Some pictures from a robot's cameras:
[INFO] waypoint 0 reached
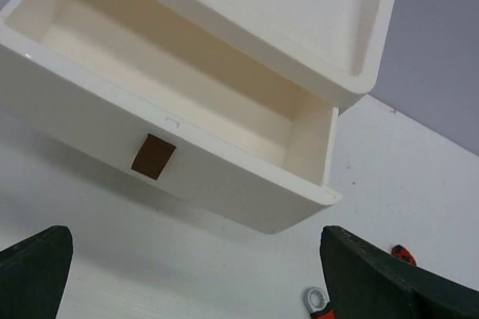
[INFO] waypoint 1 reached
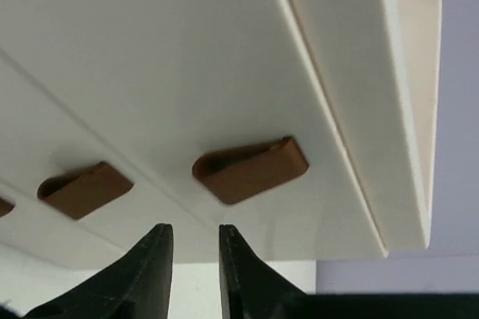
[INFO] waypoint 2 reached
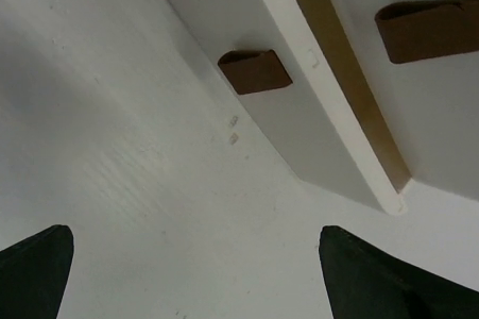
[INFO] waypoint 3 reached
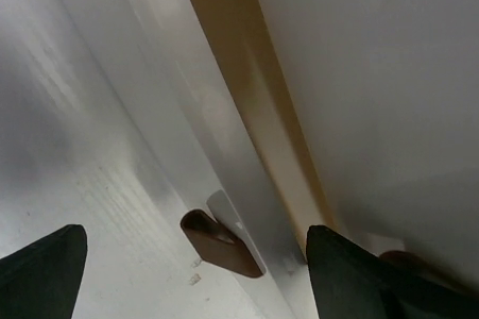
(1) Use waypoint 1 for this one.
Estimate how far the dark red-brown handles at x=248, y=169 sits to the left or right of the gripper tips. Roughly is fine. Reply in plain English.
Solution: 18 mm to the right, roughly.
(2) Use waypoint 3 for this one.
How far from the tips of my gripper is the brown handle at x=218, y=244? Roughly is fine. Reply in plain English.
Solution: 11 mm away.
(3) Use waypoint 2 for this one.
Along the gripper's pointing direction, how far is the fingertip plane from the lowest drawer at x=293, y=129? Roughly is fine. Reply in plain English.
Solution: Close to 94 mm.
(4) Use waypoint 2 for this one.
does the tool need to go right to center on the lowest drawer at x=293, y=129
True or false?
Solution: True.
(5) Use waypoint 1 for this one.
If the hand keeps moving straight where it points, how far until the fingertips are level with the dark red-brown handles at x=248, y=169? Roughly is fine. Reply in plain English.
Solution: Looks like 10 mm.
